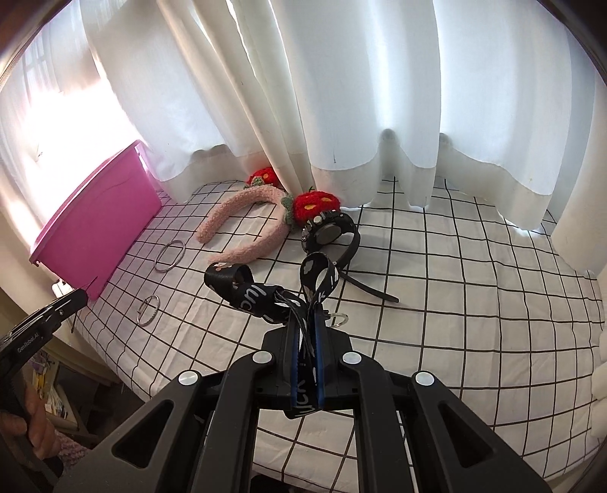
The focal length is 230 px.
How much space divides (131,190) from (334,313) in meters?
0.486

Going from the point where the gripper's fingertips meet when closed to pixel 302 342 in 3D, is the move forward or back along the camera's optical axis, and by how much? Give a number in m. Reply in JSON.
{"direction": "back", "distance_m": 0.032}

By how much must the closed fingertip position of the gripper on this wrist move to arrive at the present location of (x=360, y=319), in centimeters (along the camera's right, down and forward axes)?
(5.5, 2.5, 10.1)

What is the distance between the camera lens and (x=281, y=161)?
12.70 inches

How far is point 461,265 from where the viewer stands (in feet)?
0.776

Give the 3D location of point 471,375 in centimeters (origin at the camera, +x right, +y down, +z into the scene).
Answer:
(15.8, 11.1, 16.0)

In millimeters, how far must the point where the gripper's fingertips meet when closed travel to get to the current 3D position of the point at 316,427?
121

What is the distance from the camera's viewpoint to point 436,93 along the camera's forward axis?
0.182 m

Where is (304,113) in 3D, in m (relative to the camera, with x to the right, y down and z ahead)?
(-0.001, -0.174, 0.242)

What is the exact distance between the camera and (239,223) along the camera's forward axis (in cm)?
37.2

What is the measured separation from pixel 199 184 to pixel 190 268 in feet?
0.900

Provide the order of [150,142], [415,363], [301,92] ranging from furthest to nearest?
[150,142] → [301,92] → [415,363]

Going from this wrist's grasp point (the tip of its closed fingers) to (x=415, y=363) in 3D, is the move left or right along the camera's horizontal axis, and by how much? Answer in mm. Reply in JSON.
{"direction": "right", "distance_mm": 102}

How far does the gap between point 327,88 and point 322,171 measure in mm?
116

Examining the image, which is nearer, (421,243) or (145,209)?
(421,243)

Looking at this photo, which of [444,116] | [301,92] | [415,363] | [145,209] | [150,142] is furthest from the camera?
[145,209]

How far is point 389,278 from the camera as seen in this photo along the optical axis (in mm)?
251

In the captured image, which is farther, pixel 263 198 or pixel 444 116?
pixel 263 198

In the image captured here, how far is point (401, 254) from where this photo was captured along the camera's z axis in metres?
0.268

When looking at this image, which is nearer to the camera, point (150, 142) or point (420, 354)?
point (420, 354)

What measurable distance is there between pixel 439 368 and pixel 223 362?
0.728 feet

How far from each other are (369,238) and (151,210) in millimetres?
491

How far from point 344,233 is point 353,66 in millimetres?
208

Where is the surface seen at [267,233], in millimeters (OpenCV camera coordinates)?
(-49, -34, 300)

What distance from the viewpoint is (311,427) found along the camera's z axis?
0.171 metres

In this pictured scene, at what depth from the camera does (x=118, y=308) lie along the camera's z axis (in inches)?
12.29

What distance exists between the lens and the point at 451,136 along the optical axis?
26.5 centimetres
